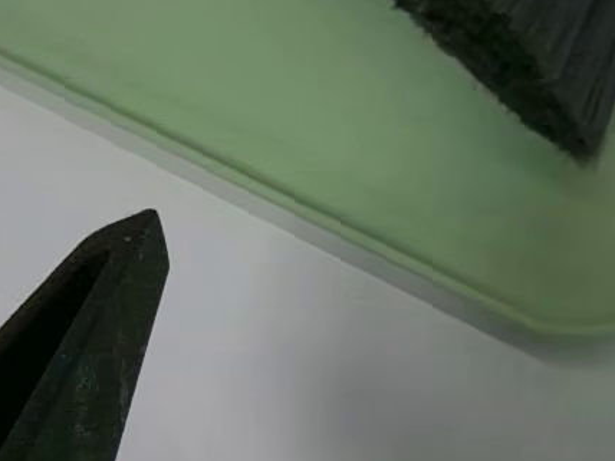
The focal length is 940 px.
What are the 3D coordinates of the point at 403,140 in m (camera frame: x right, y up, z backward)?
(0.028, 0.026, -0.271)

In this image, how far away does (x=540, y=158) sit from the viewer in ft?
0.83

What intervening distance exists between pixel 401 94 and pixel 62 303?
189 millimetres

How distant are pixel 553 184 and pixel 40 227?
0.523 ft

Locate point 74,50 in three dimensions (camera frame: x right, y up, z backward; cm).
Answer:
(-7.6, 5.9, -32.6)

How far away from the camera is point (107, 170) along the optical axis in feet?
1.00

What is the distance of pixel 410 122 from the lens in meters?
0.27

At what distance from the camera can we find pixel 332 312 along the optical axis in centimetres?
26.0

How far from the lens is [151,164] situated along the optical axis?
0.30 metres

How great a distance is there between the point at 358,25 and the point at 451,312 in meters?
0.10

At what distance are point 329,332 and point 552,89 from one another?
0.09 m

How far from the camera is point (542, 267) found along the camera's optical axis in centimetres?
24.2

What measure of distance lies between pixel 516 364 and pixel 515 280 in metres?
0.02

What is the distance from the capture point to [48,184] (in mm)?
310

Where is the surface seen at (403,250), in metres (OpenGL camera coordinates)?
(0.027, -0.006, -0.257)

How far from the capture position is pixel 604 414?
224 mm

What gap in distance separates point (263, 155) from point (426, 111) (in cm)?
5.1

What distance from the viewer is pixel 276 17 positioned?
303 millimetres
